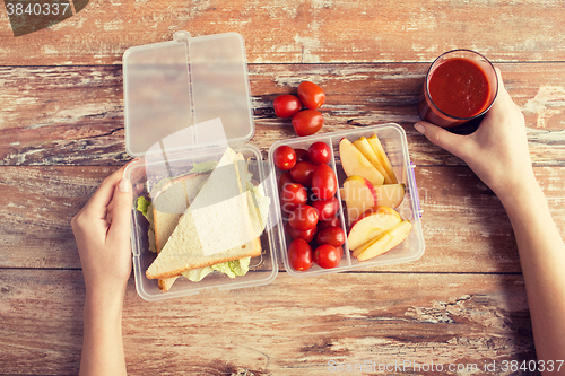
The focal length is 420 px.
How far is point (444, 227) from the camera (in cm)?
42.4
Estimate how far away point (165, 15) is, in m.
0.440
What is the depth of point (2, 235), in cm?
43.0
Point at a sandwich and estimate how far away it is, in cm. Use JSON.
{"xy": [206, 223], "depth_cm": 39.6}
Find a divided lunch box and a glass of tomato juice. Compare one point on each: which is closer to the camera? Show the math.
Divided lunch box: pixel (200, 131), depth ≈ 42.2 cm
Glass of tomato juice: pixel (458, 88), depth ≈ 38.1 cm
Compare the depths: 38.1 < 42.2
Closer: glass of tomato juice
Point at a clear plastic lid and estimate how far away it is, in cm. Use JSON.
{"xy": [187, 93], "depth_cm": 42.7}
